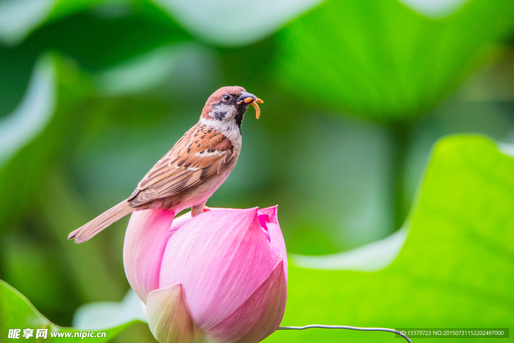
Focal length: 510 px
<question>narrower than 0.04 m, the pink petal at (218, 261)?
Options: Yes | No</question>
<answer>No</answer>
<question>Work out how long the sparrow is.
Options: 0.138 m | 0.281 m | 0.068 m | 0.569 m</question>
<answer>0.138 m</answer>
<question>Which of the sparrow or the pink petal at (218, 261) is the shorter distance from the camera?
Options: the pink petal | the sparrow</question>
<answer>the pink petal</answer>
